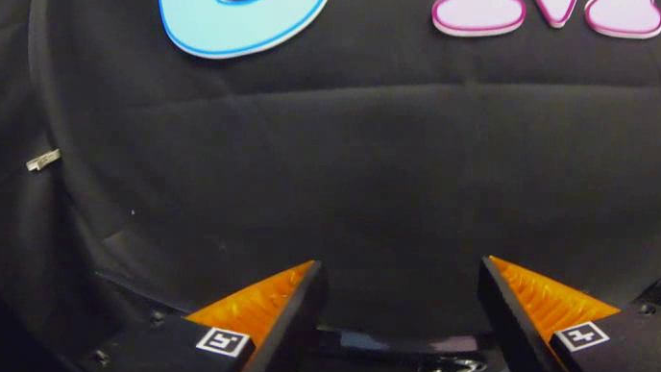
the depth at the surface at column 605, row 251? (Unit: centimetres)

43.6 centimetres

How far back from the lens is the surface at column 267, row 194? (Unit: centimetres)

49.7 centimetres

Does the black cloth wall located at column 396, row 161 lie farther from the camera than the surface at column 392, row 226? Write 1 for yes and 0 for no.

0

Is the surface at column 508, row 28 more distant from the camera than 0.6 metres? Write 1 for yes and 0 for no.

0

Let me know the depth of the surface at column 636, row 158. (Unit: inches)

12.6 inches

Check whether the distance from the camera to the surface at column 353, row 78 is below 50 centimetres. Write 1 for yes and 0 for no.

1

